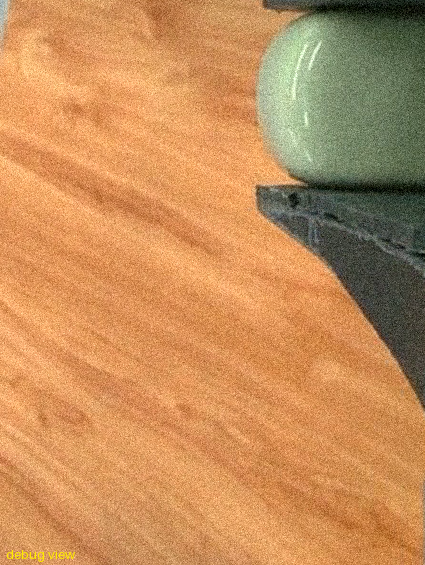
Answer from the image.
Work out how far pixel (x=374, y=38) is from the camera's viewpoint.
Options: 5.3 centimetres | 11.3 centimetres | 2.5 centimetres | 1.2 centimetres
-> 11.3 centimetres
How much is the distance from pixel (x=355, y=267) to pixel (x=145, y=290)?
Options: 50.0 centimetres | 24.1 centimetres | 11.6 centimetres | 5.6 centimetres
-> 50.0 centimetres
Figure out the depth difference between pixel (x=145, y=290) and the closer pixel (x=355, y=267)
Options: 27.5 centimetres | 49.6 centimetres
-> 49.6 centimetres
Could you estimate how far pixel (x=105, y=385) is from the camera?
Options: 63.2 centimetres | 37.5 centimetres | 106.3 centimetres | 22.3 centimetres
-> 63.2 centimetres
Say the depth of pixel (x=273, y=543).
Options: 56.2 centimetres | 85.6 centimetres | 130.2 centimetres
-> 56.2 centimetres
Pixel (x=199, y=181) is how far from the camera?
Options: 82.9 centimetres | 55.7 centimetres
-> 55.7 centimetres
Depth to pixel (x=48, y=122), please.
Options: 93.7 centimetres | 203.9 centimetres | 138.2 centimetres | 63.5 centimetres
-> 63.5 centimetres
